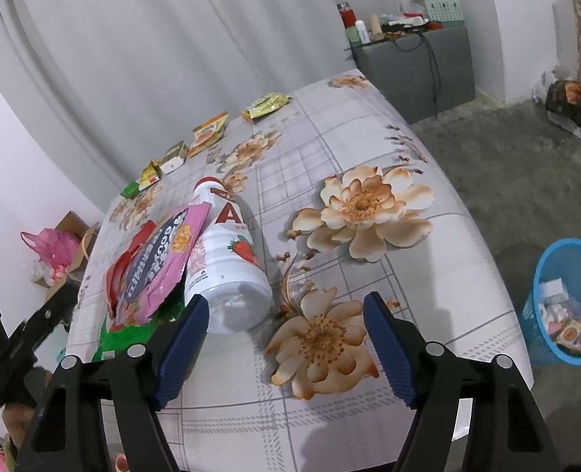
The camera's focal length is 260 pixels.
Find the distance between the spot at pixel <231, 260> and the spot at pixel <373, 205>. Close to 12.5 centimeters.
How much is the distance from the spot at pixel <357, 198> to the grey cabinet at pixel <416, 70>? The distance is about 93.4 centimeters.
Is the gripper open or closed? The gripper is open, with its black fingers spread apart.
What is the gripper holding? The gripper doesn't appear to be holding anything.
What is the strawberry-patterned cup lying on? It is lying on a white table covering with a brown flower pattern.
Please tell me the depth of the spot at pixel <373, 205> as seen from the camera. It's about 21.0 centimeters away.
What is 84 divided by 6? 84 divided by 6 is 14.
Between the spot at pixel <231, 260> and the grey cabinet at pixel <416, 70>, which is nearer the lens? The closer one is the spot at pixel <231, 260>.
